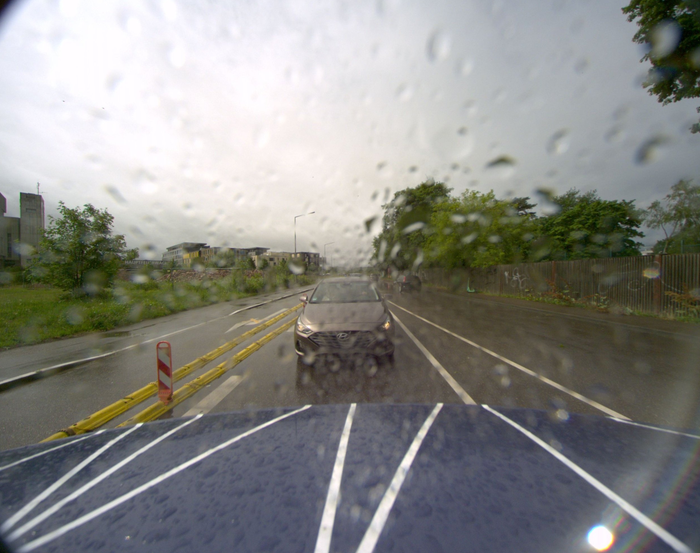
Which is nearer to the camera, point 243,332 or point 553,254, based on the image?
point 243,332

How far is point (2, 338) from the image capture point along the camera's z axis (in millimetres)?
6310

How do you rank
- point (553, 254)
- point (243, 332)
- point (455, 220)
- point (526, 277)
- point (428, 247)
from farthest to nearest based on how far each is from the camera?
point (553, 254) → point (428, 247) → point (455, 220) → point (526, 277) → point (243, 332)

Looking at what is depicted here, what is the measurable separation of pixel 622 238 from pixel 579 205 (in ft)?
32.7

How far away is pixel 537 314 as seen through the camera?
10.4 meters

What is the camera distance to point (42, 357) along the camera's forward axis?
18.2 feet

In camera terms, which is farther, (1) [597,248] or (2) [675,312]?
(1) [597,248]

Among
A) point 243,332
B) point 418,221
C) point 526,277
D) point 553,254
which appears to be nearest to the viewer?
point 243,332

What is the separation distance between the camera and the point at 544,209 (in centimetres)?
5849

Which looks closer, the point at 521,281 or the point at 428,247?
the point at 521,281

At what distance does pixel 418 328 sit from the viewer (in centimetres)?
763

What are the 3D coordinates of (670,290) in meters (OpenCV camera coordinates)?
(10.29, 0.46, 8.03)

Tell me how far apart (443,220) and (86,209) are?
868 inches

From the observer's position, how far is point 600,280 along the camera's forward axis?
10186 millimetres

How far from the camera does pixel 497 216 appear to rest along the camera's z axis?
2115 centimetres

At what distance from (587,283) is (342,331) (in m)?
12.2

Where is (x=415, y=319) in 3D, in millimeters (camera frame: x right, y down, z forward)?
(2328, 1535, 8998)

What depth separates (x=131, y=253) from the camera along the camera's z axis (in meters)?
15.3

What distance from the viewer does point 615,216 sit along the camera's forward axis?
46.5 meters

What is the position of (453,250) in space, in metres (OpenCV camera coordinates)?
(8.04, -2.01, 19.67)

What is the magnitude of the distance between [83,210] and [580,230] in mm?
69000

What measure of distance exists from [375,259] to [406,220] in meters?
43.2

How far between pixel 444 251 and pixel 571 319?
10541mm
